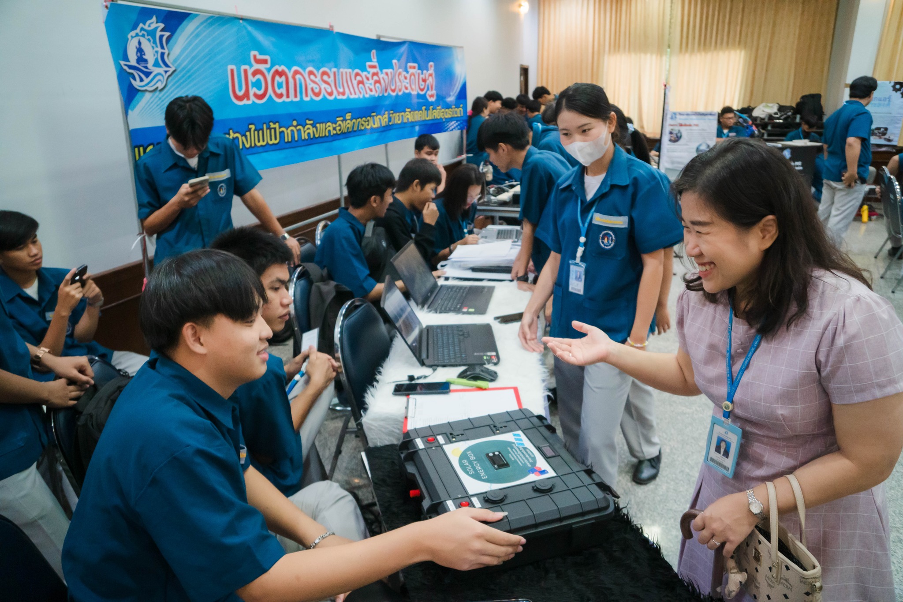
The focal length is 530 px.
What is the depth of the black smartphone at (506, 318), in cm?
208.2
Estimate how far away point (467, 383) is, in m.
1.583
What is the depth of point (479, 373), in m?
1.623
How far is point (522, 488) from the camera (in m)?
0.965
